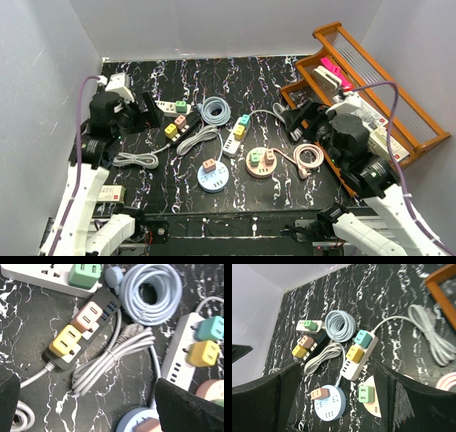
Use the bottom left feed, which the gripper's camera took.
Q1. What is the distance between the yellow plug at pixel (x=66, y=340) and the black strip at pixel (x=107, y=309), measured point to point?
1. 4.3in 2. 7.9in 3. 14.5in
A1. 1

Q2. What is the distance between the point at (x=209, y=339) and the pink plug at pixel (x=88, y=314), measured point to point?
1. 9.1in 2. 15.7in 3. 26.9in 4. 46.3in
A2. 1

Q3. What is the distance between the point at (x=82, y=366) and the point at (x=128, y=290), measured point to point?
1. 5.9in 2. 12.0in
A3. 1

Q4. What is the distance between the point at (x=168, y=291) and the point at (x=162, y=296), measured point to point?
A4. 0.6in

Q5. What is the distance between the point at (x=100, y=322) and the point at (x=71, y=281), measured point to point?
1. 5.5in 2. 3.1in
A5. 2

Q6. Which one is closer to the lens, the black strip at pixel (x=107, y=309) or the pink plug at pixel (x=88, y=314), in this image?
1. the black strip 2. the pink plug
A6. 2

